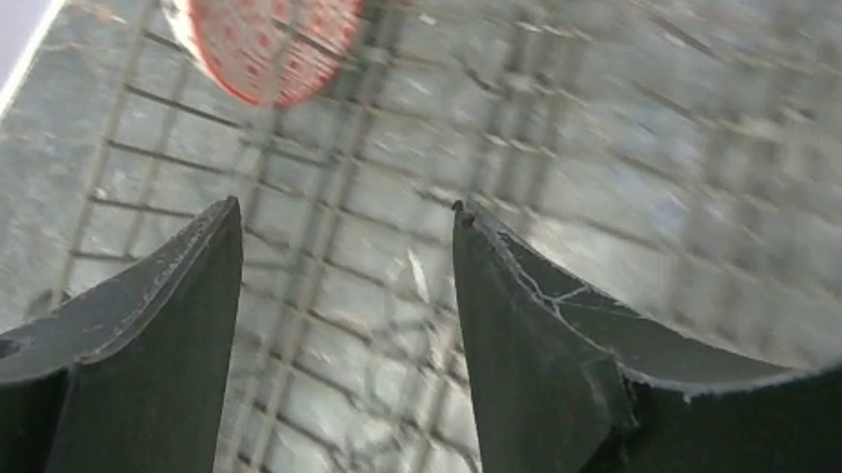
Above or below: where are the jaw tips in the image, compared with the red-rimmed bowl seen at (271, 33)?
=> Below
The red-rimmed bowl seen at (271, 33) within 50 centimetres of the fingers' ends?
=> Yes
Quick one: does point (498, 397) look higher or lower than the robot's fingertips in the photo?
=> Lower
